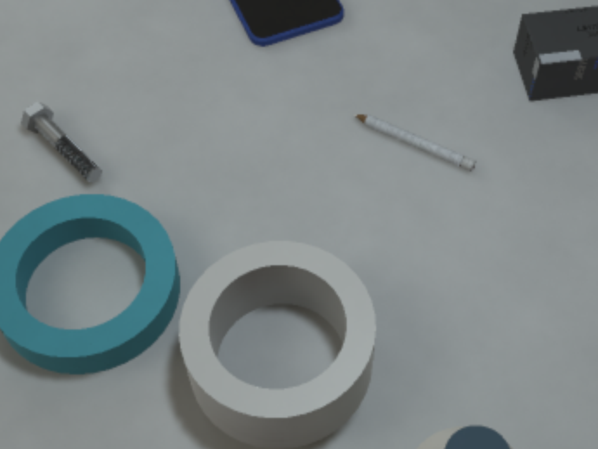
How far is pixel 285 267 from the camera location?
57.7 cm

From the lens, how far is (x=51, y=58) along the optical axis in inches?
28.49

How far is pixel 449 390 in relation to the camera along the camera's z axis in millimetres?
582

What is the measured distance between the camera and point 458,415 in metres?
0.57

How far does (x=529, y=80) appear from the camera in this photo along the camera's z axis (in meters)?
0.69

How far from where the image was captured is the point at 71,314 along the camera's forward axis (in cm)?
61.5

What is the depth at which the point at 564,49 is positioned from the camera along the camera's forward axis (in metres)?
0.67

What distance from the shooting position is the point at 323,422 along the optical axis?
0.55 meters

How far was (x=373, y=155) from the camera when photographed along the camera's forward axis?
0.67m
